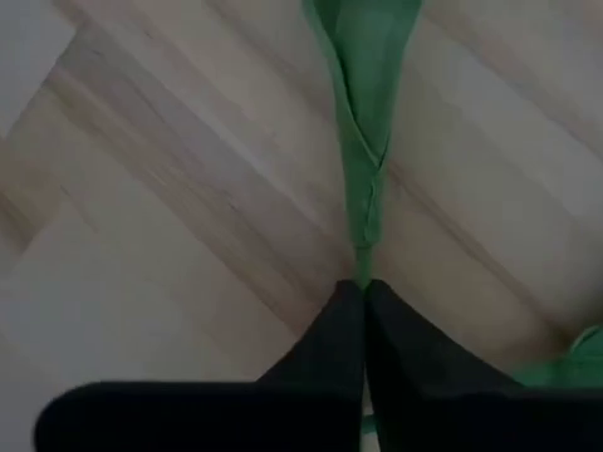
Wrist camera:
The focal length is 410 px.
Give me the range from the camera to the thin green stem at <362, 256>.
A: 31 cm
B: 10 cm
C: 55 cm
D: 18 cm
B

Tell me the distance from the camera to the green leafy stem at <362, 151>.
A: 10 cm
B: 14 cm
A

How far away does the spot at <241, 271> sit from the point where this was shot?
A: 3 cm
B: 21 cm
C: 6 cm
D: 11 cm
D

